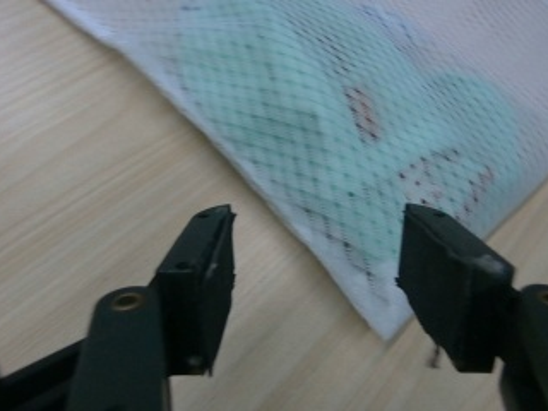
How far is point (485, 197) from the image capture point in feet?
0.596

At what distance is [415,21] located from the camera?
252 mm

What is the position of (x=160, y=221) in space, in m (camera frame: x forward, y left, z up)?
(0.169, 0.051, -0.007)

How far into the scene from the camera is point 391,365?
0.470ft

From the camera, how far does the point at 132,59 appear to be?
21.1 centimetres

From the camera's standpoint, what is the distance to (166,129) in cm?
19.5

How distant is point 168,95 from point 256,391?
0.150 m

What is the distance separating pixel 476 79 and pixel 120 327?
0.792ft

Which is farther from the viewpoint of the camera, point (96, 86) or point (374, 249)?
point (96, 86)

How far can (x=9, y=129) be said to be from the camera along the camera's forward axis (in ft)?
0.620

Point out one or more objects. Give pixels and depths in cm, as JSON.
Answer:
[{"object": "bag", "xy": [406, 110], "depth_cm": 20.1}, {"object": "green garment", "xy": [303, 95], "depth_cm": 18.3}]

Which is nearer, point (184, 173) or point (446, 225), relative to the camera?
point (446, 225)

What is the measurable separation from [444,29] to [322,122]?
141 mm

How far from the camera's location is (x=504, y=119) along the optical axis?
0.685ft

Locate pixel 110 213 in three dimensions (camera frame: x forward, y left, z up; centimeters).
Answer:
(16.9, 7.3, -0.3)

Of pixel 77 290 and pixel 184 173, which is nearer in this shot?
pixel 77 290

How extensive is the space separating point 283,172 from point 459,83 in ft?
0.427

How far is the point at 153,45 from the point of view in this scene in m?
0.213
